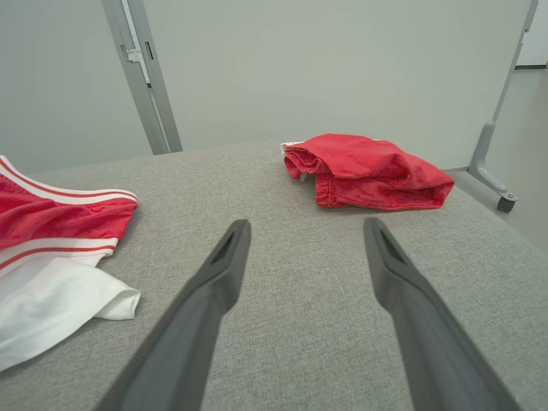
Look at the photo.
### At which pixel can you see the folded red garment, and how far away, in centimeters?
<371, 172>, 26 cm

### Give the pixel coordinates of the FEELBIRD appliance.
not found

